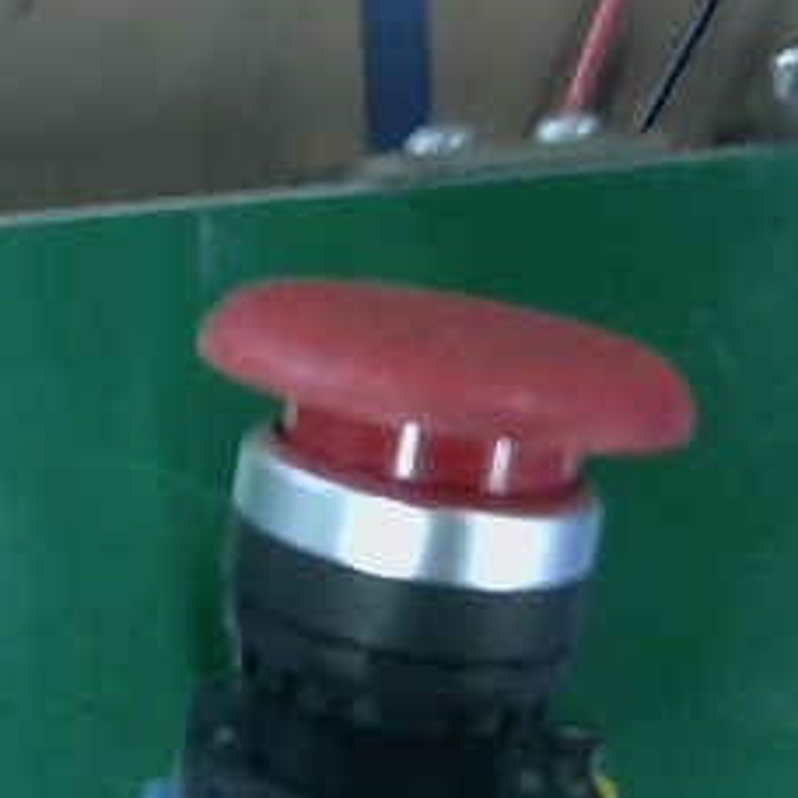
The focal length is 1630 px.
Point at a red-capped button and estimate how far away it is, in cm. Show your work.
Pixel: (446, 393)
Endpoints: (204, 354), (687, 435)
Size in the image = sqrt((687 - 204)**2 + (435 - 354)**2) = 490 px
Physical size ~ 4.3 cm
Distance = focal length * physical size / size in the image = 1630 * 4.3 / 490 = 14.3 cm
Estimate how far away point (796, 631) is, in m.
0.184
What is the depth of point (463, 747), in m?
0.135
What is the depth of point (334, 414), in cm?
13.6
